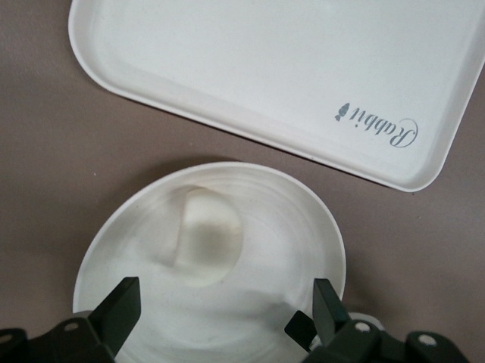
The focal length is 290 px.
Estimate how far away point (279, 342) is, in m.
0.249
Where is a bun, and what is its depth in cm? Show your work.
Position in the image: (206, 236)
Opposite edges: (179, 233), (241, 245)
Size in pixels = sqrt((241 - 179)^2 + (245 - 233)^2) = 63 px
Physical size ≈ 4.8 cm
Depth = focal length * physical size / size in pixels = 290 * 4.8 / 63 = 22.1 cm
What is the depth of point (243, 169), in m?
0.202
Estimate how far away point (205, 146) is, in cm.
21.0
